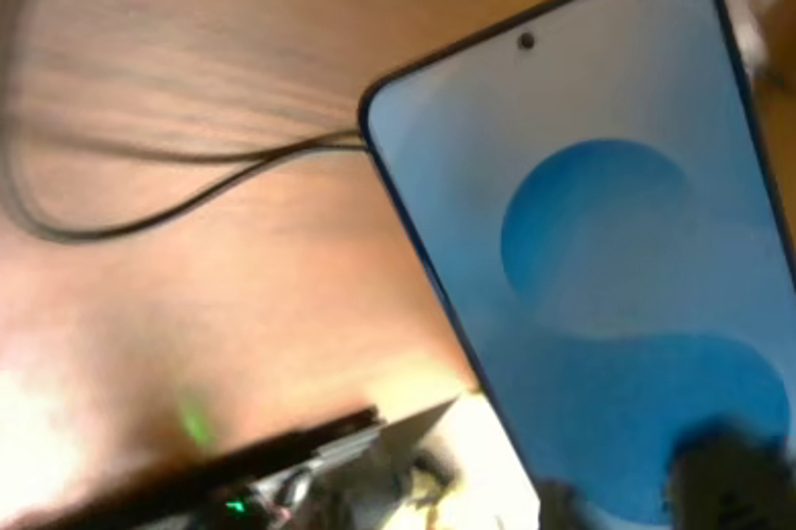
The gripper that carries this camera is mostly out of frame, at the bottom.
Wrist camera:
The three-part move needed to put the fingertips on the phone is 2.2 cm right, 3.9 cm up and 6.2 cm forward.
